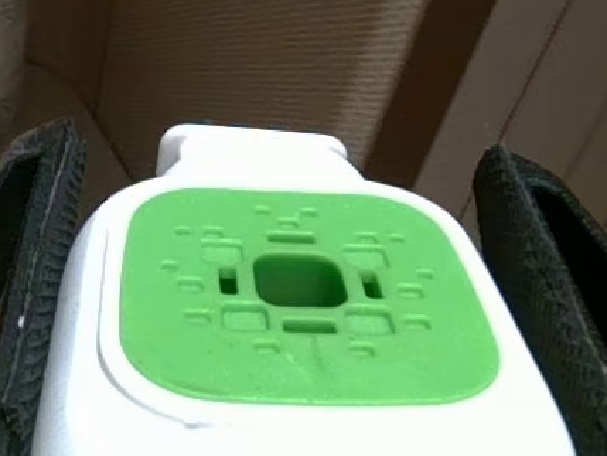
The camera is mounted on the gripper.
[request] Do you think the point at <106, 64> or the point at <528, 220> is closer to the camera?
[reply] The point at <528, 220>.
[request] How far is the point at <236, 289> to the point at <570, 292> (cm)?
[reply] 3.6 cm.
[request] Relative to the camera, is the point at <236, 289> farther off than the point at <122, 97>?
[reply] Nope.
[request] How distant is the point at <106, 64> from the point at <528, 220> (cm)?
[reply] 19.8 cm.
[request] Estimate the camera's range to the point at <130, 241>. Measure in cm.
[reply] 8.7 cm.
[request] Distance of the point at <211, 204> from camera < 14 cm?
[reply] Yep.
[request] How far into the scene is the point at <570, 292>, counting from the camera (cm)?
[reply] 9.9 cm.
